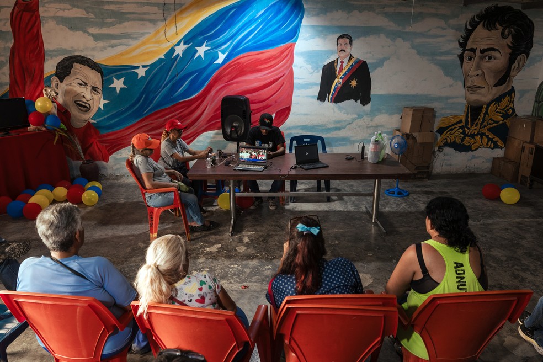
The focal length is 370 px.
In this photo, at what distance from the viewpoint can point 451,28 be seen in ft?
19.2

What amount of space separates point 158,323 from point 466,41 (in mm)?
6232

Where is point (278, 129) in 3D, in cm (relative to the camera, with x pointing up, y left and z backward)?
(69, -9, -493)

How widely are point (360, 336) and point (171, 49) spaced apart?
5.41 m

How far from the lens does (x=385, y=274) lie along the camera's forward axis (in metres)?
3.34

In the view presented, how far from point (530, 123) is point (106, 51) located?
6.72 metres

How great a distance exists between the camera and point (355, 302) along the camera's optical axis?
5.41ft

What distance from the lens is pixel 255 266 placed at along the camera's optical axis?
3.51 meters

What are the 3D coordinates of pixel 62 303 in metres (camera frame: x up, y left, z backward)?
(-0.55, 0.95, -1.68)

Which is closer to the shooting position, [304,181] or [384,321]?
[384,321]

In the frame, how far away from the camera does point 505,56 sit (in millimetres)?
5914

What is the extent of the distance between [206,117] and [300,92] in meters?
1.60

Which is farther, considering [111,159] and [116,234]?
[111,159]

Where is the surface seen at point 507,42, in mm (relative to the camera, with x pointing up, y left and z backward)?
(2185, -3729, -5859)

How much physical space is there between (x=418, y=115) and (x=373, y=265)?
324 centimetres

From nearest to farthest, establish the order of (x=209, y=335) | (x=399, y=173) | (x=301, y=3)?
(x=209, y=335) → (x=399, y=173) → (x=301, y=3)

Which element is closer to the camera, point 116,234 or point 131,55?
point 116,234

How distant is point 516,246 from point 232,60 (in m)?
4.60

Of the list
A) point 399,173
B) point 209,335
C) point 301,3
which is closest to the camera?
point 209,335

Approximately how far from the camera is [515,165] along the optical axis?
5.89 metres

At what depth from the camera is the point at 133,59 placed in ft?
19.4

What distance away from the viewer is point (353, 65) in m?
5.93

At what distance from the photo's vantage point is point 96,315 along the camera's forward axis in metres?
1.72
